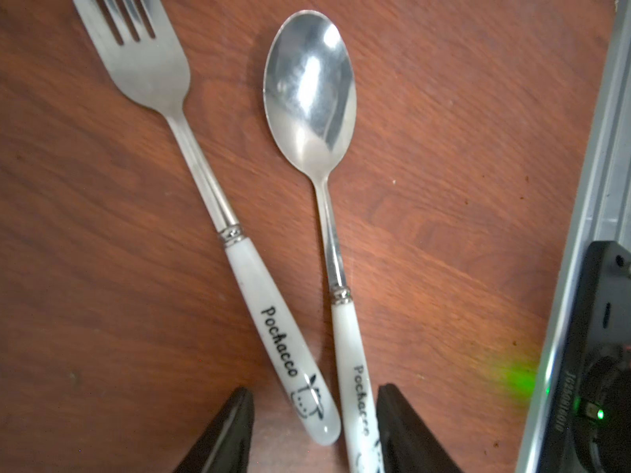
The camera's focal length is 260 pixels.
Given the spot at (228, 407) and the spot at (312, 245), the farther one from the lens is the spot at (312, 245).
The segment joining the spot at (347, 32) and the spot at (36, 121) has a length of 11.2 centimetres.
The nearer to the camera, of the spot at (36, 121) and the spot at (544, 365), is the spot at (36, 121).
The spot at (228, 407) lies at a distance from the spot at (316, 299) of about 4.5 centimetres.
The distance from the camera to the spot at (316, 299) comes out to 10.6 centimetres.
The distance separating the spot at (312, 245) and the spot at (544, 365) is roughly 17.2 centimetres.
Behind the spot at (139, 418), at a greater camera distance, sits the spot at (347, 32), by 2.9 centimetres.
